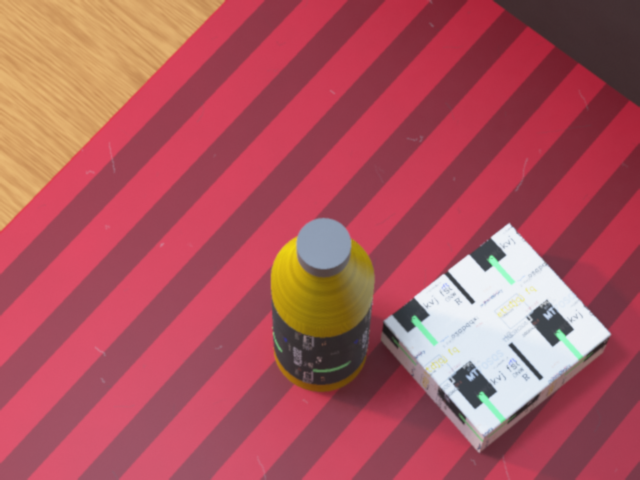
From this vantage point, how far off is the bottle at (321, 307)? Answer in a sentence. I'd estimate 42.8 inches.
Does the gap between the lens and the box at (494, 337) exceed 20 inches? Yes.
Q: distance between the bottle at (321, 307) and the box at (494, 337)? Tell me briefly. Around 5.9 inches.
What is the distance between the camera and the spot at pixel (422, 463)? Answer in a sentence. The spot at pixel (422, 463) sits about 47.2 inches away.
